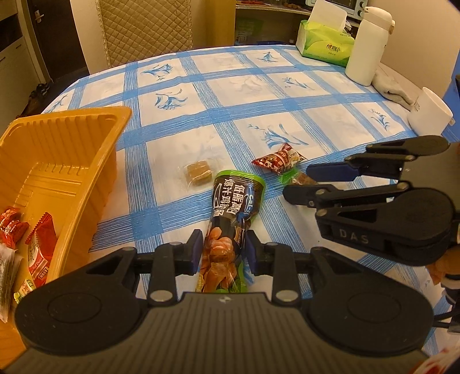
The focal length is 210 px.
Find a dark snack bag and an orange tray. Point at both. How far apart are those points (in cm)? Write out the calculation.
Dark snack bag: pixel (283, 160), depth ≈ 20.3 cm
Orange tray: pixel (58, 160), depth ≈ 20.6 cm
Offset in the image plane ≈ 26.4 cm
Depth offset = 20.6 − 20.3 = 0.3 cm
Distance = √(offset in the image plane² + depth offset²) = √(26.4² + 0.3²) = 26.4 cm
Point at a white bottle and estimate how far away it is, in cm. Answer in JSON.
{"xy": [360, 70], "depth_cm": 34.0}
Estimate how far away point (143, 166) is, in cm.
21.4
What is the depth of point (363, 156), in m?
0.150
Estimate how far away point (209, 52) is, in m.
0.394
